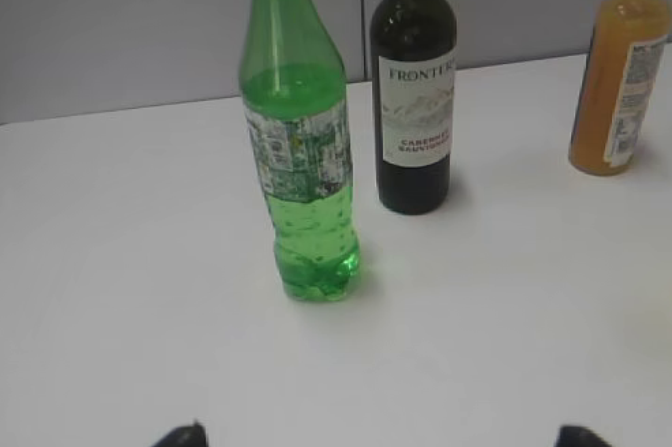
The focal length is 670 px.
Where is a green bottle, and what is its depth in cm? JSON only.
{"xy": [293, 75], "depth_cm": 36.7}
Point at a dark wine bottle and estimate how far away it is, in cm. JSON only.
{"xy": [413, 30], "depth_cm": 43.9}
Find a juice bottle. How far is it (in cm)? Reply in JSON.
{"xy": [635, 18], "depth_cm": 49.8}
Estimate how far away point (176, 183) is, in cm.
60.8
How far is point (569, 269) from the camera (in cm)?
51.6
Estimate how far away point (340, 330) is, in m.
0.479
